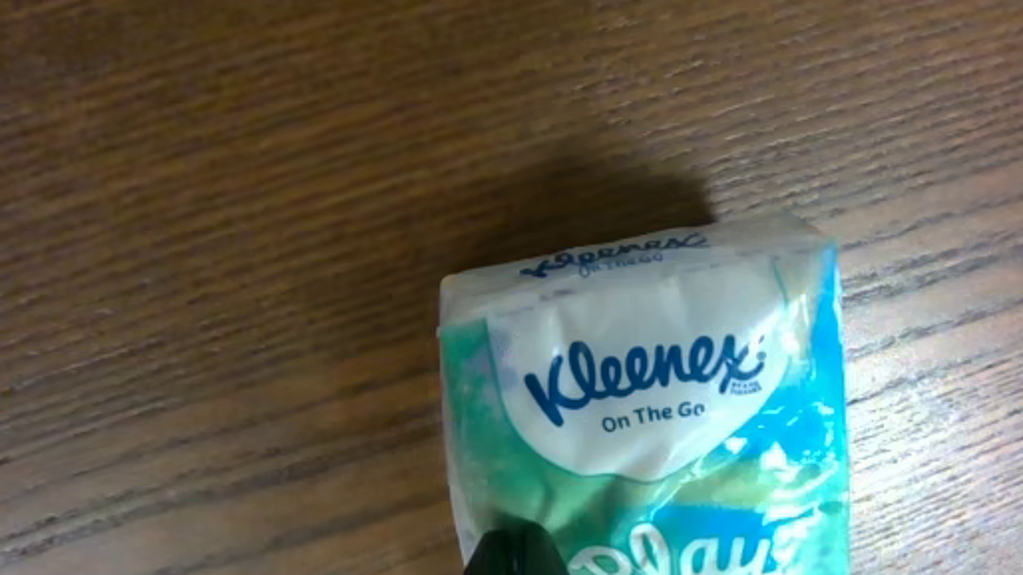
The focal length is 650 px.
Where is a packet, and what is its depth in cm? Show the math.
Location: (641, 353)
Edge pixels: (448, 474), (846, 453)
Size in pixels = sqrt((846 - 448)^2 + (474 - 453)^2) = 399 px
Real size ≈ 5.5 cm
Distance from the camera = focal length * real size / size in pixels = 650 * 5.5 / 399 = 9.0 cm
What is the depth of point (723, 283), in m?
0.083
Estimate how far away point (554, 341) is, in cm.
8.4
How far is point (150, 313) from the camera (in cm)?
9.3
